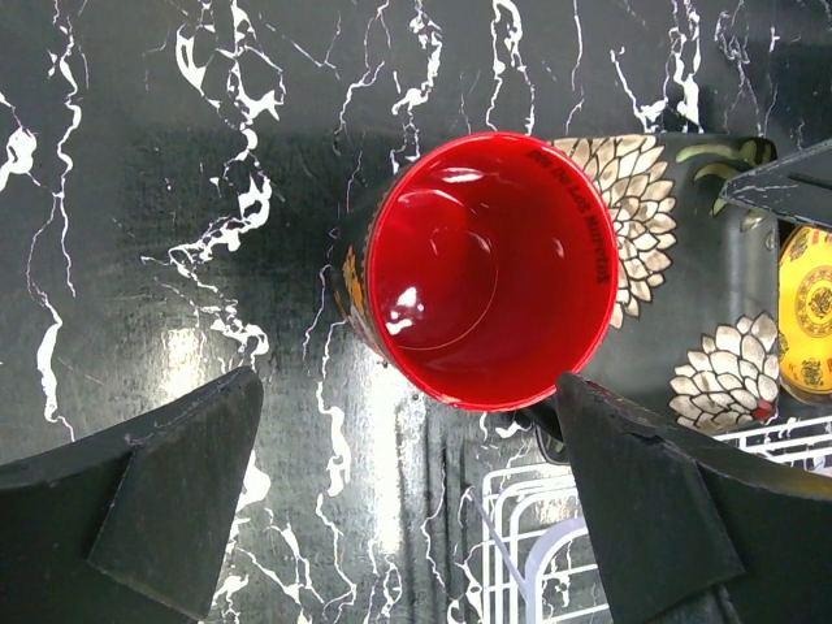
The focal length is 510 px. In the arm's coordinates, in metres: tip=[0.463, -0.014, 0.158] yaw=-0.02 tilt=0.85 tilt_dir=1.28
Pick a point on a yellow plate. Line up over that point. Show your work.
Yellow plate: at (807, 252)
Where the gripper would land: (340, 336)
Error right in the image ≈ 0.347 m
Error up in the image ≈ 0.057 m
Image right, in the arm's axes = (cos(yaw), sin(yaw)) = (cos(-0.02), sin(-0.02)) = (1.000, -0.020)
Image up, in the arm's axes = (-sin(yaw), cos(yaw)) = (0.020, 1.000)
Move = error right × image right + error up × image up = 0.347 × (1.000, -0.020) + 0.057 × (0.020, 1.000) = (0.348, 0.050) m
New position = tip + move = (0.463, -0.014) + (0.348, 0.050) = (0.811, 0.036) m
Distance to move = √(0.348² + 0.050²) = 0.352 m
Lined up already (within 0.02 m)? 0.352 ≥ 0.02, so no
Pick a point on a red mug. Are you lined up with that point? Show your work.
Red mug: at (477, 276)
Where the gripper would land: (340, 336)
Error right in the image ≈ 0.069 m
Error up in the image ≈ 0.033 m
Image right, in the arm's axes = (cos(yaw), sin(yaw)) = (cos(-0.02), sin(-0.02)) = (1.000, -0.020)
Image up, in the arm's axes = (-sin(yaw), cos(yaw)) = (0.020, 1.000)
Move = error right × image right + error up × image up = 0.069 × (1.000, -0.020) + 0.033 × (0.020, 1.000) = (0.070, 0.032) m
New position = tip + move = (0.463, -0.014) + (0.070, 0.032) = (0.533, 0.018) m
Distance to move = √(0.070² + 0.032²) = 0.077 m
Lined up (within 0.02 m)? 0.077 ≥ 0.02, so no
